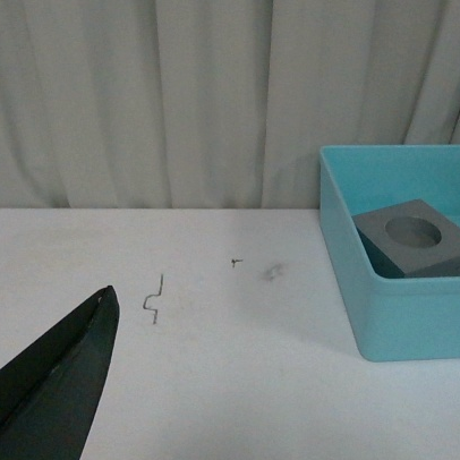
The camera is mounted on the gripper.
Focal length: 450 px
- How far to the left or right of where the gripper is pointing is the box near <415, 317>?
- The horizontal offset in the image from the tool tip to the box near <415, 317> is 0.122 m right.
- Tell me how much farther the gripper must advance to line up with the box near <415, 317>.
- Ignoring sideways offset, the box near <415, 317> is ahead of the fingertips along the tool axis by 0.188 m.
